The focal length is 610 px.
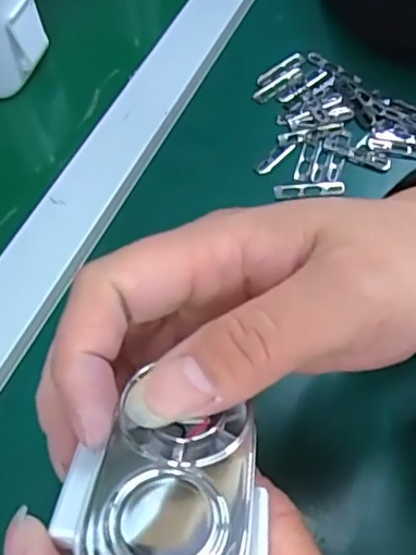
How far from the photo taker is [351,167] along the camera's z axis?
378 mm

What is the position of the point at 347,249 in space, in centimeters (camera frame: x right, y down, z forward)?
(3.6, -0.7, 15.6)

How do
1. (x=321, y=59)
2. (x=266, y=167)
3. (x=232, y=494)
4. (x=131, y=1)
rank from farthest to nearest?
1. (x=131, y=1)
2. (x=321, y=59)
3. (x=266, y=167)
4. (x=232, y=494)

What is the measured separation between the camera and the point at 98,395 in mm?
158

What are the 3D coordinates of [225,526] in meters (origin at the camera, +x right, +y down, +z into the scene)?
(0.004, 0.055, 0.143)

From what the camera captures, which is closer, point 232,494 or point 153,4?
point 232,494

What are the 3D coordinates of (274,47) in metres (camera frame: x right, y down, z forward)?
(0.051, -0.175, 0.446)

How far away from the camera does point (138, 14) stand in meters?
0.529

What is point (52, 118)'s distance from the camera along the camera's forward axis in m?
0.473

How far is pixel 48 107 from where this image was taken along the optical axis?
0.463 metres

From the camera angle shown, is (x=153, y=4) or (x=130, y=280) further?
(x=153, y=4)

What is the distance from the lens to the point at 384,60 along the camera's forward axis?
0.428 meters

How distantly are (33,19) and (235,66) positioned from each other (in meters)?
0.142

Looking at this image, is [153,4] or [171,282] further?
[153,4]

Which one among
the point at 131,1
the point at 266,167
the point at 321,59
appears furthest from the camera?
the point at 131,1

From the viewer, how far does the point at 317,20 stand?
1.485 ft

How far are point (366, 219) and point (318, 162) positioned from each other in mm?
221

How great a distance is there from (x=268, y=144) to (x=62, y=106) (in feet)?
0.613

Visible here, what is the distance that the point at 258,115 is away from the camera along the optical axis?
1.324ft

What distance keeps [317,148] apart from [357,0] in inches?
4.66

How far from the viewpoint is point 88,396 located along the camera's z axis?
0.513ft

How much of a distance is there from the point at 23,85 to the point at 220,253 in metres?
0.316

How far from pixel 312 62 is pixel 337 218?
29.3 centimetres
